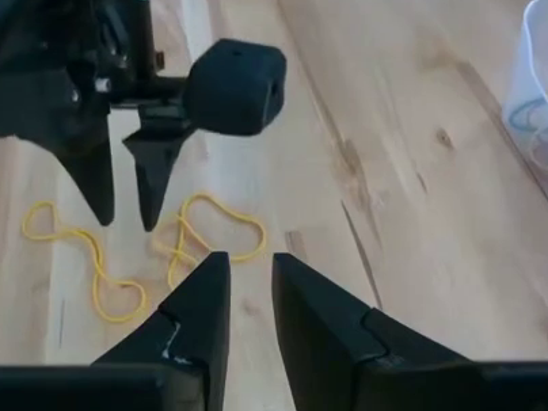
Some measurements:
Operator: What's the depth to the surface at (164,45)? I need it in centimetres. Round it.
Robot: 44 cm
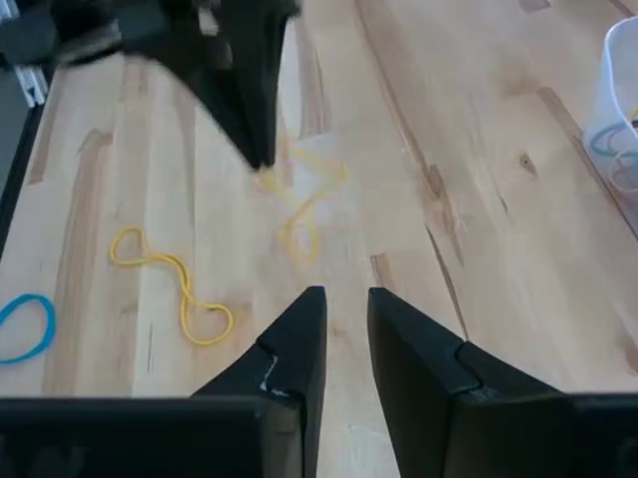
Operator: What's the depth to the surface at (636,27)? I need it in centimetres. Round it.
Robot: 27 cm
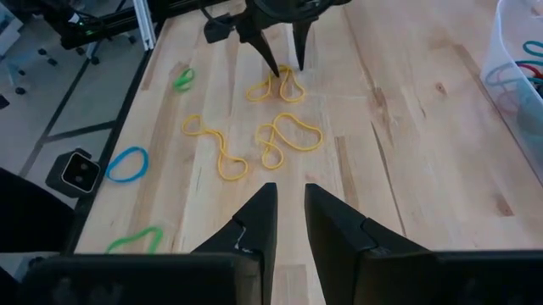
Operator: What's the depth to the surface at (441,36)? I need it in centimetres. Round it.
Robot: 36 cm
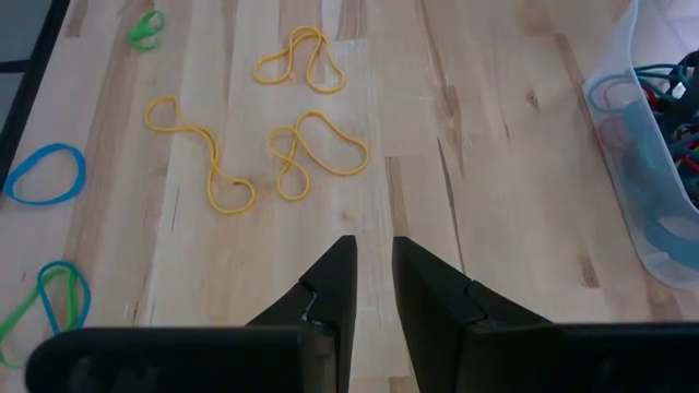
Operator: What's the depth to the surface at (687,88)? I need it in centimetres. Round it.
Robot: 24 cm
